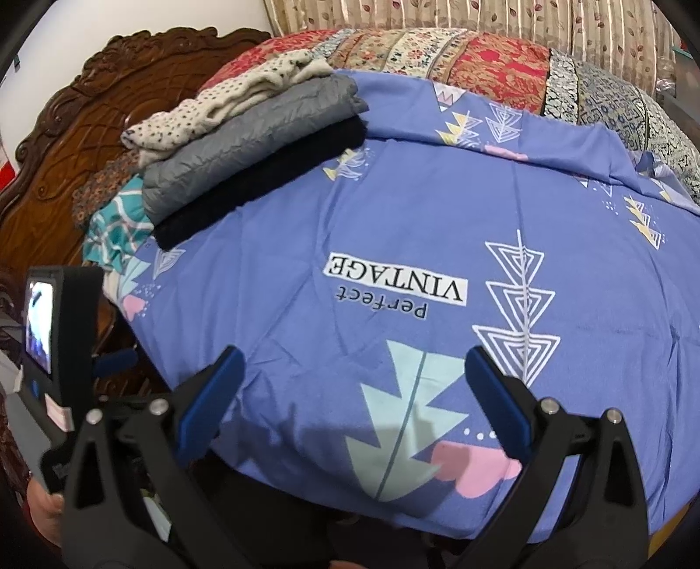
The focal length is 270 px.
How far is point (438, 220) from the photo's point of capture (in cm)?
35.0

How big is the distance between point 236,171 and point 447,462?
512 millimetres

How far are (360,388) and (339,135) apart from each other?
0.466 meters

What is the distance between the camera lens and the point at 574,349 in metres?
0.202

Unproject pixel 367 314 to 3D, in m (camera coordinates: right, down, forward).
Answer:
(0.014, 0.040, 0.279)

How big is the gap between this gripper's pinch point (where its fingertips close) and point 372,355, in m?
0.128

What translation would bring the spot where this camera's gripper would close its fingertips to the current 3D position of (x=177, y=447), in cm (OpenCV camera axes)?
(-5.2, 1.3, -7.6)

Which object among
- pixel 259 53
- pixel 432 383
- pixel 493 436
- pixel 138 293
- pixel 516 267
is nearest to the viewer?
pixel 493 436

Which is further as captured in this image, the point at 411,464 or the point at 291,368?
the point at 291,368

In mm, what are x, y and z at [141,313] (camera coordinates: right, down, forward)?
(-365, 64, 352)

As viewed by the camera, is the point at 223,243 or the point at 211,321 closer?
the point at 211,321

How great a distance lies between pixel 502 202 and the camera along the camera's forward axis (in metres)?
0.350

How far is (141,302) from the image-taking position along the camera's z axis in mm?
367

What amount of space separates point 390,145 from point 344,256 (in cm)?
30.4

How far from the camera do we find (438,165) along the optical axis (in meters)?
0.432

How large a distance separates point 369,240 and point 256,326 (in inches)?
6.86

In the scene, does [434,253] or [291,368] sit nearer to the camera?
[291,368]

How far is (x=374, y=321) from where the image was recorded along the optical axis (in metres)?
0.273

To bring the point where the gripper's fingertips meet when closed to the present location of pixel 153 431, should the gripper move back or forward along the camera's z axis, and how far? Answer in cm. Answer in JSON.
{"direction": "back", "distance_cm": 7.8}

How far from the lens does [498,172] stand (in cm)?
39.8

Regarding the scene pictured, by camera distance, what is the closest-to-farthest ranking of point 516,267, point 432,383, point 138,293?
1. point 432,383
2. point 516,267
3. point 138,293

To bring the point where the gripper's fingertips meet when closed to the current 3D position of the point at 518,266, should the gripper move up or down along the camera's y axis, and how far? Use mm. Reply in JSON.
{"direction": "up", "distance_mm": 48}

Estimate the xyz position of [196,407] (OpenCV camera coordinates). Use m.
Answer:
(-0.051, 0.043, 0.069)

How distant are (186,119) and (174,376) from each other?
439mm

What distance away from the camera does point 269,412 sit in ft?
0.727

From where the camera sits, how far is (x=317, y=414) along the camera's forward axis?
218 mm

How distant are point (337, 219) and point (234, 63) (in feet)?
2.691
